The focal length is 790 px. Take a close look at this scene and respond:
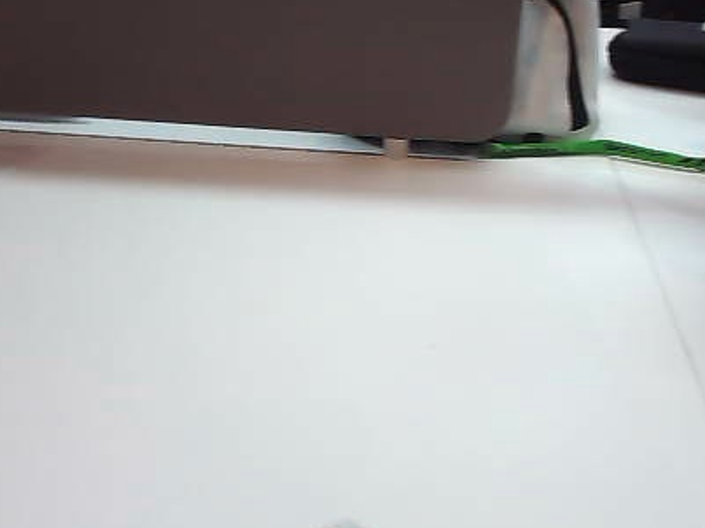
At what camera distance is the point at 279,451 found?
36.6 centimetres

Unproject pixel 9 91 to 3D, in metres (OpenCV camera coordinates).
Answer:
(-0.306, -0.155, 0.738)

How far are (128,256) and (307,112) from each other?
23.1 centimetres

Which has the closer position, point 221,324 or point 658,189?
point 221,324

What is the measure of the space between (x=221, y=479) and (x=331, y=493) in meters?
0.048

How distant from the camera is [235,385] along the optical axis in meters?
0.412

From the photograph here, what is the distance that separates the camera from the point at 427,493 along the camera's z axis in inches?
13.46

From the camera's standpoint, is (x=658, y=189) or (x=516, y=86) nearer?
(x=658, y=189)

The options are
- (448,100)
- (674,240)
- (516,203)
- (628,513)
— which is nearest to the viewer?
(628,513)

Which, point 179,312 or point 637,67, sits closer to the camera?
point 179,312

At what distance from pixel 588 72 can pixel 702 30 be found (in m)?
0.452

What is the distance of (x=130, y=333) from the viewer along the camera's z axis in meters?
0.457

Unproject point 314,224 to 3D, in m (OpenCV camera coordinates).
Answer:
(-0.028, -0.029, 0.586)

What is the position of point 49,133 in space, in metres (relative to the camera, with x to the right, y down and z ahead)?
(-0.282, -0.123, 0.768)

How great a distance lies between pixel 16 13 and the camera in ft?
2.301

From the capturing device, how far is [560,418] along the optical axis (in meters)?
0.385

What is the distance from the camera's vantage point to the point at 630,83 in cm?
98.0

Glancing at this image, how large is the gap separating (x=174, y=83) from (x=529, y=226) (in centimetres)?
34.0

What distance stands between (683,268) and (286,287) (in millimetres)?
267

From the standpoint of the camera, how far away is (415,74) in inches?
26.40

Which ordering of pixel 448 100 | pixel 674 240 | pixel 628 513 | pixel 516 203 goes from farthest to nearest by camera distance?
pixel 448 100
pixel 516 203
pixel 674 240
pixel 628 513

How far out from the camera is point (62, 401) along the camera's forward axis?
0.403 meters

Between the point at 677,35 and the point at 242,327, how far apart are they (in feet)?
2.600
